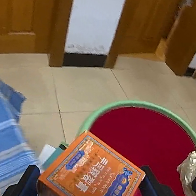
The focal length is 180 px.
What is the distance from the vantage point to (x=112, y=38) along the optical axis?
4.275ft

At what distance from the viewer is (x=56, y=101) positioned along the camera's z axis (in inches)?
41.29

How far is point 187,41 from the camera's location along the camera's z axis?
64.92 inches

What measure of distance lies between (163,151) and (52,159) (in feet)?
0.995

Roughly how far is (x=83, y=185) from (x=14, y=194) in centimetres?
3.7

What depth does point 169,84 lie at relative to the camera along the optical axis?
1590 mm

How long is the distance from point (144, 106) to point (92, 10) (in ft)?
3.225

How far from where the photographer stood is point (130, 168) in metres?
0.097

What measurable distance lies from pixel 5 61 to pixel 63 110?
0.680 metres

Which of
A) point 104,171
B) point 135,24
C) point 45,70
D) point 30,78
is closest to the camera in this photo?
point 104,171

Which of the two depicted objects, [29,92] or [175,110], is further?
[175,110]

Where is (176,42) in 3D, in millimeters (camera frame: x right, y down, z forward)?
(889, -654, 1823)

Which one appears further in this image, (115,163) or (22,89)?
(22,89)

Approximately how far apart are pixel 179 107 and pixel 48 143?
1070mm

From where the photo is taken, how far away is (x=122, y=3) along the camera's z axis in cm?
111.7

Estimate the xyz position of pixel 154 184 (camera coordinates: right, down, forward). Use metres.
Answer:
(0.032, 0.046, 0.085)

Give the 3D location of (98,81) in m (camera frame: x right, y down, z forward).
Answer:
(0.002, -0.119, 1.306)

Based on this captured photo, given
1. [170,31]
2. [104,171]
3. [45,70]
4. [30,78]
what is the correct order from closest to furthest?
1. [104,171]
2. [30,78]
3. [45,70]
4. [170,31]

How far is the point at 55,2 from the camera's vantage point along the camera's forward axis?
1132mm

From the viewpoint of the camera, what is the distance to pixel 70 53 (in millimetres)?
1295

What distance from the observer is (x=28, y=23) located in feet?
4.015

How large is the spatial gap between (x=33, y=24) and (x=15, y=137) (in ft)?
4.154

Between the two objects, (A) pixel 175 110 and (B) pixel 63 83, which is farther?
(A) pixel 175 110
